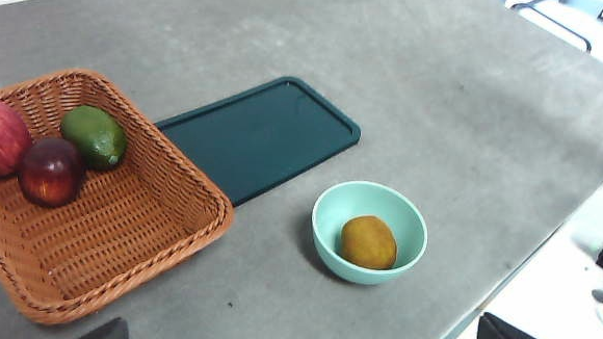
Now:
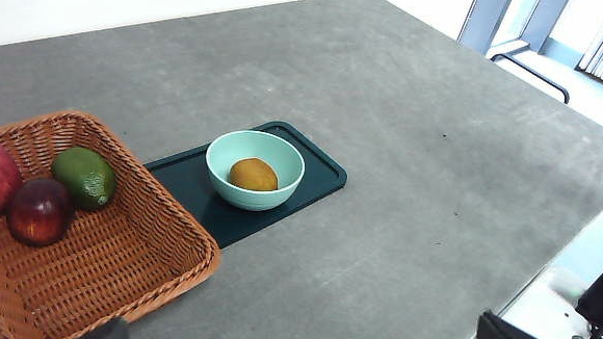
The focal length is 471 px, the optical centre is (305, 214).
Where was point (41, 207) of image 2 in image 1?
[51, 167]
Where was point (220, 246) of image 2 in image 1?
[234, 204]
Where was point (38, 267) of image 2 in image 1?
[53, 228]
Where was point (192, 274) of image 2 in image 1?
[206, 231]
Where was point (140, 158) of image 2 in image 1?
[149, 116]
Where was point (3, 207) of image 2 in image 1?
[15, 168]
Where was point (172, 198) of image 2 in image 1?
[183, 156]
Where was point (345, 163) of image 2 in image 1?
[359, 119]
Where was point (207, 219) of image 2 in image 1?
[220, 177]
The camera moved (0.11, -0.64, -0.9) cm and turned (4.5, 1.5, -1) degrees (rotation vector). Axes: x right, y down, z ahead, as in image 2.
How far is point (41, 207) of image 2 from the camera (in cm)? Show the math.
In image 1: (51, 167)
Lens distortion: small
Corrected for the turn = (51, 167) rotated by (-4.5, -1.5, 1) degrees = (37, 199)
Disparity in y = 199 - 207 = -8 px, too small to triangulate
Depth ≈ 45.3 cm
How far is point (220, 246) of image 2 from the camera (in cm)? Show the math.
In image 1: (234, 204)
Lens distortion: small
Corrected for the turn = (234, 204) rotated by (-4.5, -1.5, 1) degrees = (221, 240)
Disparity in y = 240 - 246 = -6 px, too small to triangulate
Depth ≈ 54.4 cm
